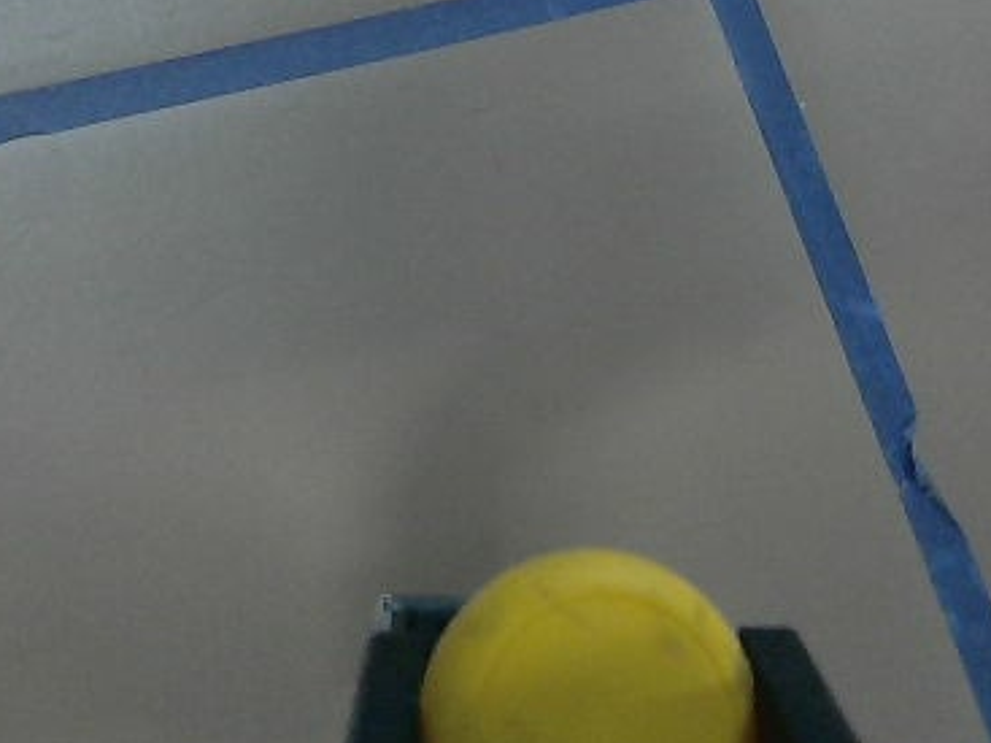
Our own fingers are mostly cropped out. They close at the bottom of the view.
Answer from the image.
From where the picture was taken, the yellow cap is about 14 cm away.
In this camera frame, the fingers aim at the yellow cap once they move up.
